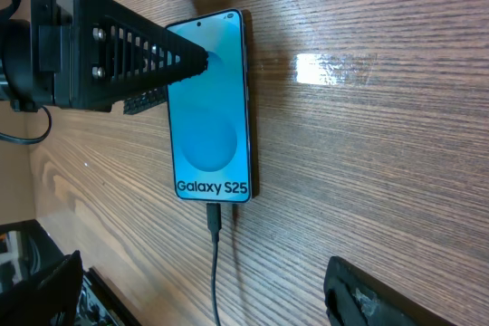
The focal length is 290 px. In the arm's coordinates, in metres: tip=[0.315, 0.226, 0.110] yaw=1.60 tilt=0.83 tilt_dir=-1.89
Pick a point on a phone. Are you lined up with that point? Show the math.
Phone: pixel (207, 96)
Spot straight below the gripper: (348, 195)
Error right in the image ≈ -0.105 m
Error up in the image ≈ 0.061 m
Image right, in the arm's axes = (cos(yaw), sin(yaw)) = (cos(1.60), sin(1.60)) = (-0.029, 1.000)
Image up, in the arm's axes = (-sin(yaw), cos(yaw)) = (-1.000, -0.029)
Move = error right * image right + error up * image up = -0.105 * (-0.029, 1.000) + 0.061 * (-1.000, -0.029) = (-0.058, -0.107) m
Target = tip + move = (0.315, 0.226) + (-0.058, -0.107) = (0.257, 0.119) m
Length of the move = sqrt((-0.058)^2 + (-0.107)^2) = 0.122 m
Lined up (within 0.02 m)? 0.122 >= 0.02, so no
